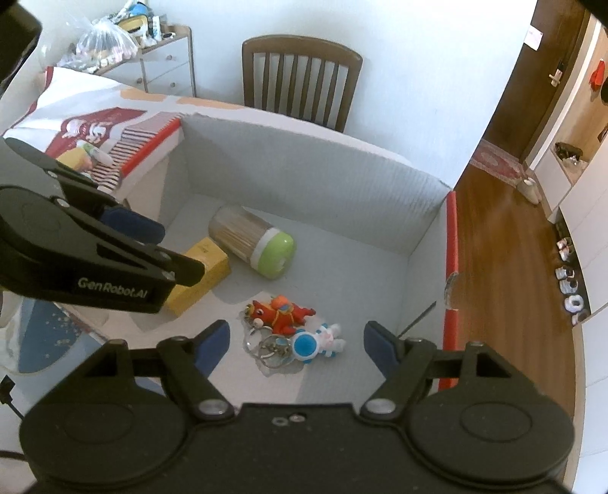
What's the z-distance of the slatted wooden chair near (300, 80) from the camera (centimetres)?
95.3
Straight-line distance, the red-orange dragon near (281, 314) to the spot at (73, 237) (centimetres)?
18.3
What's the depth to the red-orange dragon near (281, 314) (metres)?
0.238
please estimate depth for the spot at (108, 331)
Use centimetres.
22.0
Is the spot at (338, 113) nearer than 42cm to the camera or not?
No
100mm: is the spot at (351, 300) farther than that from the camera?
Yes
